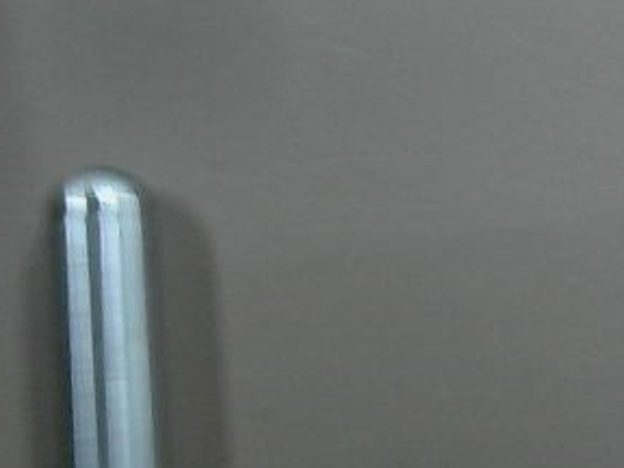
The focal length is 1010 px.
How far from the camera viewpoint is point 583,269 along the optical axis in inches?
9.83

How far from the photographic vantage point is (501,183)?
25.2cm

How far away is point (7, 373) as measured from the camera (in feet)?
0.863

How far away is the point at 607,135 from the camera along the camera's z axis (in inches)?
9.80

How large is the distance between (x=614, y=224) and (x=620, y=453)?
0.188 feet

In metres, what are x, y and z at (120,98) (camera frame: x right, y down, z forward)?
(-0.048, -0.034, 0.261)

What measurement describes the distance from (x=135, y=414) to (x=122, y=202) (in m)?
0.049

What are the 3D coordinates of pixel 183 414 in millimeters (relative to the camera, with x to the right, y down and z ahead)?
(-31, 45, 258)

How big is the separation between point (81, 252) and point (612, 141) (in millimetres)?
132

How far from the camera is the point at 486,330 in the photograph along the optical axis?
25.2 cm

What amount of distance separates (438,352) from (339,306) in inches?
1.08

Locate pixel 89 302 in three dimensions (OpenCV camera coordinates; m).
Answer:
(-0.051, 0.016, 0.244)

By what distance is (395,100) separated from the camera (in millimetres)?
254

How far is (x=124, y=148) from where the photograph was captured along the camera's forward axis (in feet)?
0.854

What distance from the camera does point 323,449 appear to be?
256 mm

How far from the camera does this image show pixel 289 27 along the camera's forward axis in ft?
0.842

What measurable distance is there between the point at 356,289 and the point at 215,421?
1.87 inches

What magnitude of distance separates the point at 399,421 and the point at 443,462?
1.5 centimetres
